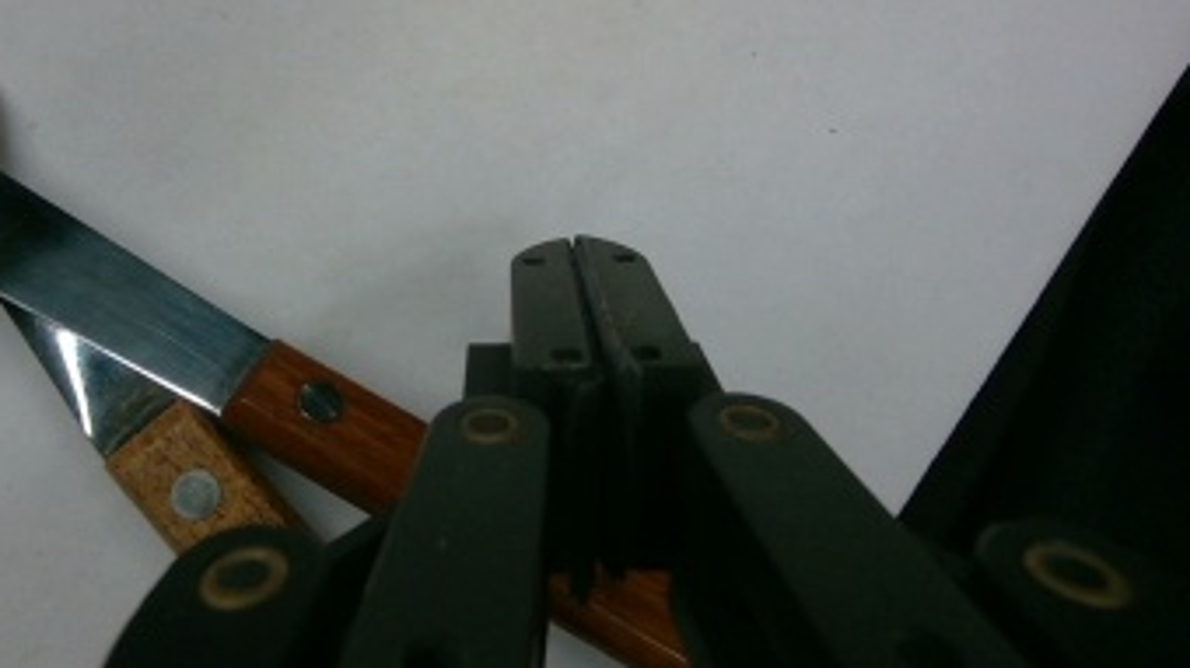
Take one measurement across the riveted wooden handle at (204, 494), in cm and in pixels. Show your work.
Real span ≈ 1.2 cm
Opposite edges: (162, 536), (239, 460)
Span in the image = √((239 - 162)² + (536 - 460)²) = 108 px
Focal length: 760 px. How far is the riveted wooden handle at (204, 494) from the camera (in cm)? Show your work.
Depth = focal length × real span / span in the image = 760 × 1.2 / 108 = 8.4 cm
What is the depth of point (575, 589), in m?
0.078
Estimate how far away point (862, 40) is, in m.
0.140
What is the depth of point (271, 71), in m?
0.118
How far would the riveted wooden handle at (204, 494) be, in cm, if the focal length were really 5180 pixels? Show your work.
Depth = focal length × real span / span in the image = 5180 × 1.2 / 108 = 57.6 cm
